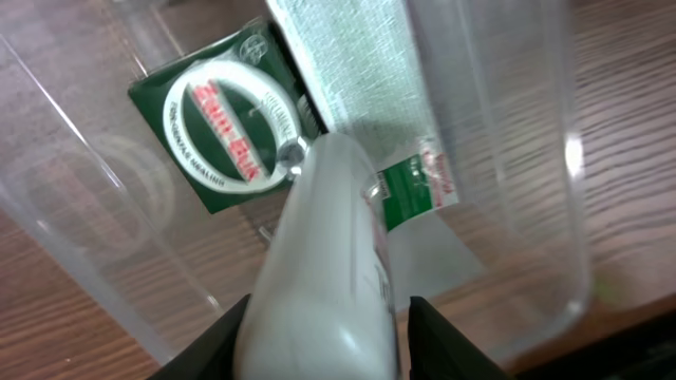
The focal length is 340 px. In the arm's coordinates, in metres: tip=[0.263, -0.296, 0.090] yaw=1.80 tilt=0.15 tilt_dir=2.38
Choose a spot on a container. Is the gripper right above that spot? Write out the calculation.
Container: at (163, 259)
Spot straight below the gripper: (313, 183)
Error right in the image ≈ -0.087 m
Error up in the image ≈ -0.043 m
Image right, in the arm's axes = (cos(yaw), sin(yaw)) = (cos(1.80), sin(1.80)) = (-0.227, 0.974)
Image up, in the arm's axes = (-sin(yaw), cos(yaw)) = (-0.974, -0.227)
Move = error right * image right + error up * image up = -0.087 * (-0.227, 0.974) + (-0.043) * (-0.974, -0.227) = (0.062, -0.075) m
New position = tip + move = (0.263, -0.296) + (0.062, -0.075) = (0.325, -0.371) m
Distance to move = sqrt(0.062^2 + (-0.075)^2) = 0.097 m
Lined up (within 0.02 m)? 0.097 >= 0.02, so no
